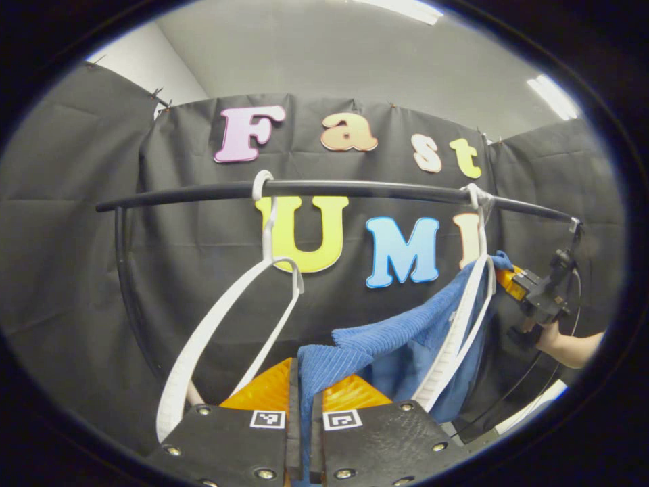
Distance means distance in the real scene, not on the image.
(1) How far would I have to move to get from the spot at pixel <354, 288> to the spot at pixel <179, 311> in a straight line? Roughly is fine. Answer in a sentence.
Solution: A straight line from the spot at pixel <354, 288> to the spot at pixel <179, 311> would be 0.70 m long.
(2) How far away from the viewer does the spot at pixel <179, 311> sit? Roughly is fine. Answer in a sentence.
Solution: The spot at pixel <179, 311> sits 0.67 m from the camera.
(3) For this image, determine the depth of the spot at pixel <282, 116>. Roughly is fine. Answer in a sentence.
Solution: From the lens, the spot at pixel <282, 116> is about 0.79 m away.
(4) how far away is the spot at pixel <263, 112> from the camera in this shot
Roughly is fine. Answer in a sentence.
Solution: From the viewpoint of this photo, the spot at pixel <263, 112> is 0.77 m away.
